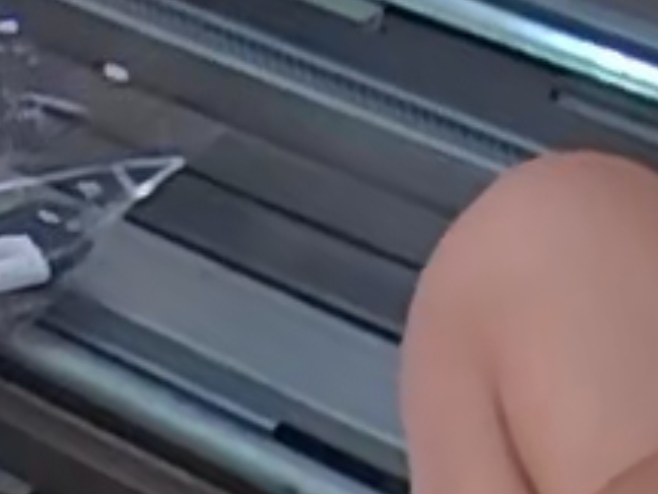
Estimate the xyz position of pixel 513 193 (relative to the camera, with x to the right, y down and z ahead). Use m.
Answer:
(0.068, -0.019, 0.673)

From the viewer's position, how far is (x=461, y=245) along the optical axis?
66.3 cm

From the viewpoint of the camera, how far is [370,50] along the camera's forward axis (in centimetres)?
129.4

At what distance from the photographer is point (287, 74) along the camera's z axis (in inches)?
49.54

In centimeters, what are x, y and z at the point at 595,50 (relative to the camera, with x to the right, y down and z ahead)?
(18.9, -14.0, 131.3)

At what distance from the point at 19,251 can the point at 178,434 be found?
136 mm

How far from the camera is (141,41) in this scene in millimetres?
1251

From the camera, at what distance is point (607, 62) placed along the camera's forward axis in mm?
1307

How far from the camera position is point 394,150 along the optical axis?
3.975 feet

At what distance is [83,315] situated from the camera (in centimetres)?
102.3

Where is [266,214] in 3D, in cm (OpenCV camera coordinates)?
(-3.9, -2.0, 113.1)

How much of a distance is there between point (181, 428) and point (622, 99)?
45.3 cm

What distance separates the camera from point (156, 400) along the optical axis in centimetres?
101.7

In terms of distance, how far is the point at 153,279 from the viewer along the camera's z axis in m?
1.056
